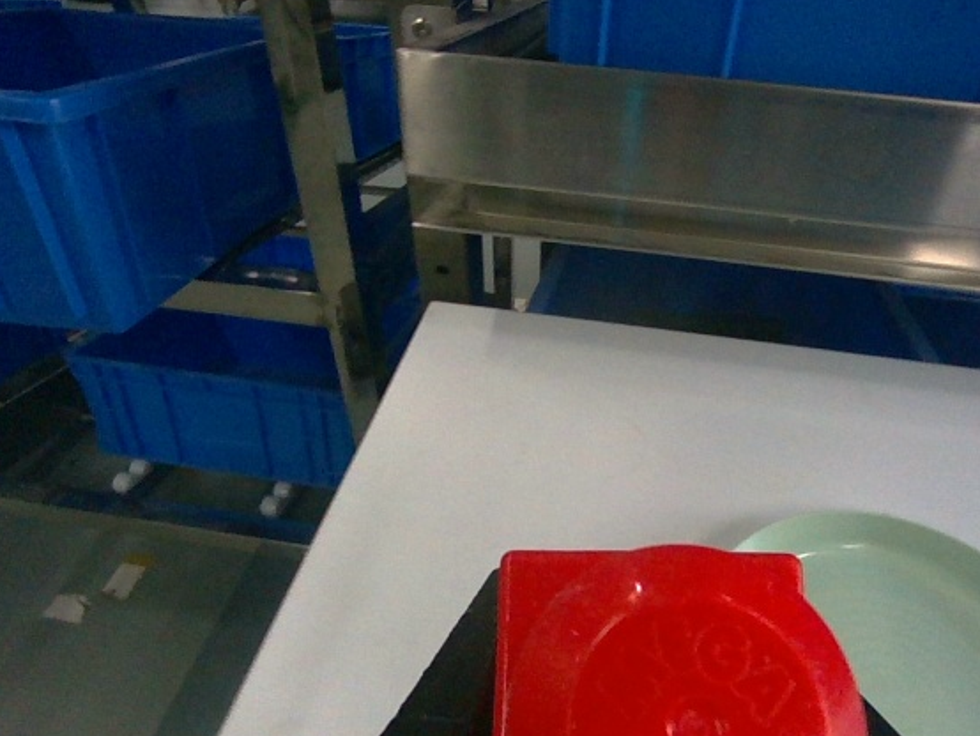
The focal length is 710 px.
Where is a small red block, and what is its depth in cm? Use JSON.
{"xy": [666, 705], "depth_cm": 6.3}
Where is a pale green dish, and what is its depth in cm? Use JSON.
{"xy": [975, 641], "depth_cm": 33.9}
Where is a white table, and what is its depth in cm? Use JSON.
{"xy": [595, 439], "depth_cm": 43.6}
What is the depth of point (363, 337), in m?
0.69
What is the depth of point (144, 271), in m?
0.56
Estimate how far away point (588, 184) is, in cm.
41.9
